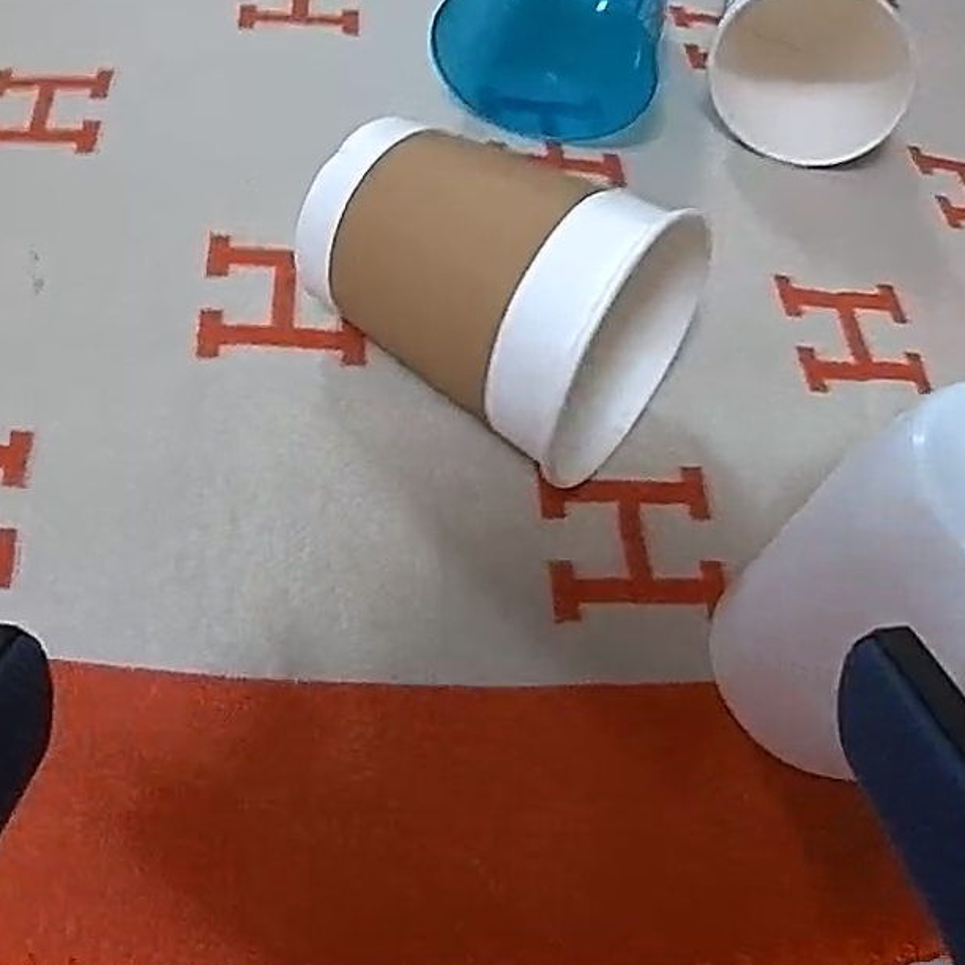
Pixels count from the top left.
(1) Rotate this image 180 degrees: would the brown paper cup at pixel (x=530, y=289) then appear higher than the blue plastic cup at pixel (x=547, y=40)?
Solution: yes
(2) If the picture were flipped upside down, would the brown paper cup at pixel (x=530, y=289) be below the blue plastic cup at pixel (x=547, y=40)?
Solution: no
